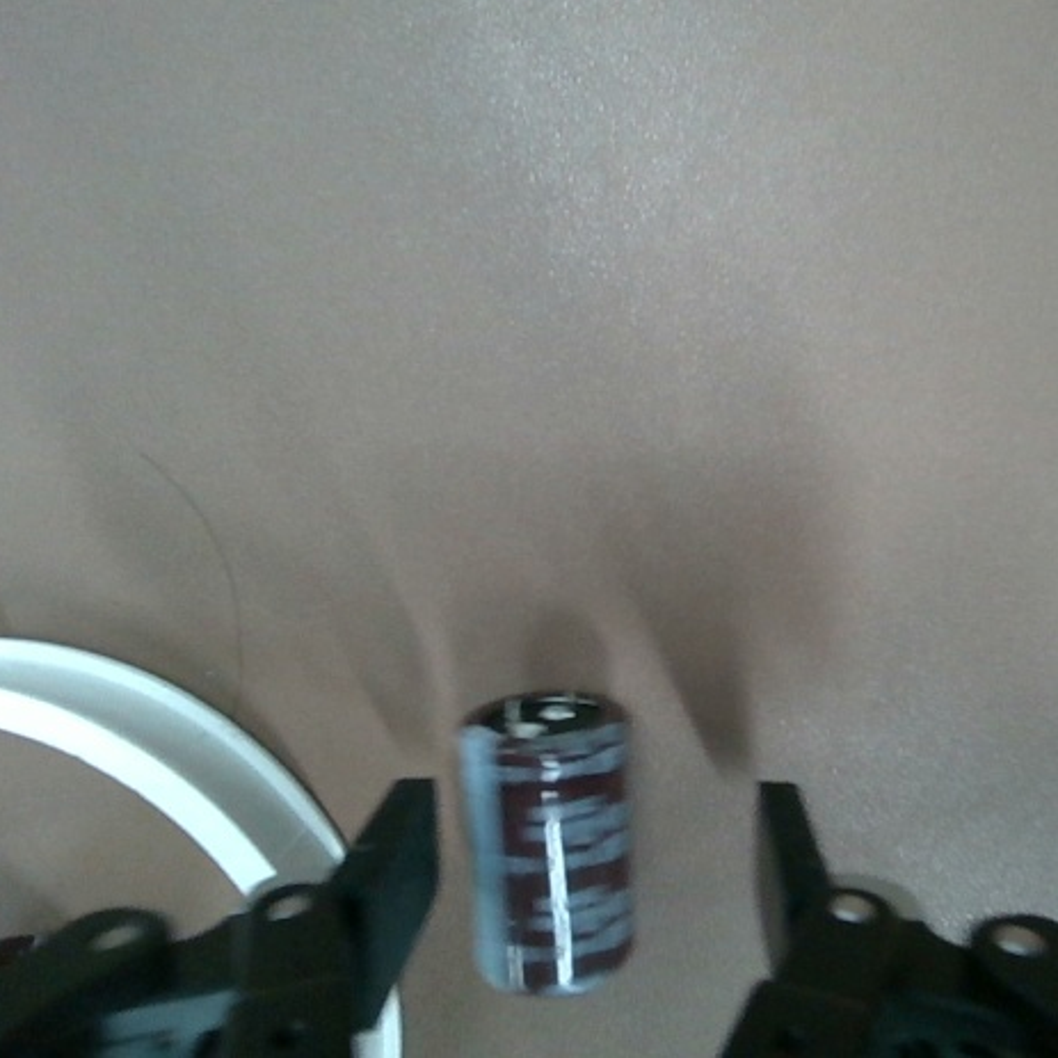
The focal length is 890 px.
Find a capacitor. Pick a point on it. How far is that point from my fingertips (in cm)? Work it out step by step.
Where the fingertips would meet: pixel (593, 854), depth ≈ 16.4 cm
Capacitor: pixel (542, 755), depth ≈ 15.1 cm
Forward = object depth - fingertip depth = 15.1 - 16.4 = -1.3 cm
Right of the fingertips ≈ -0.8 cm
Down from the fingertips ≈ -2.2 cm
Straight-line distance = √(forward² + right² + down²) = √((-1.3)² + (-0.8)² + (-2.2)²) = 2.7 cm
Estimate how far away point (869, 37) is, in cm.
15.5
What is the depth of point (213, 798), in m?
0.158
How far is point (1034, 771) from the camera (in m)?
0.170
